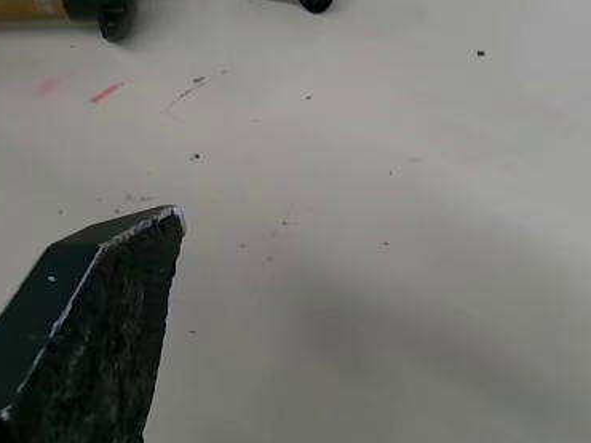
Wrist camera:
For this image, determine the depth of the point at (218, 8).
Roughly 24.0 cm.
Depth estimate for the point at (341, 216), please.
Roughly 17.5 cm.
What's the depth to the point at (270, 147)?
Roughly 19.4 cm.
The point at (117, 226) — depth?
Roughly 8.7 cm.
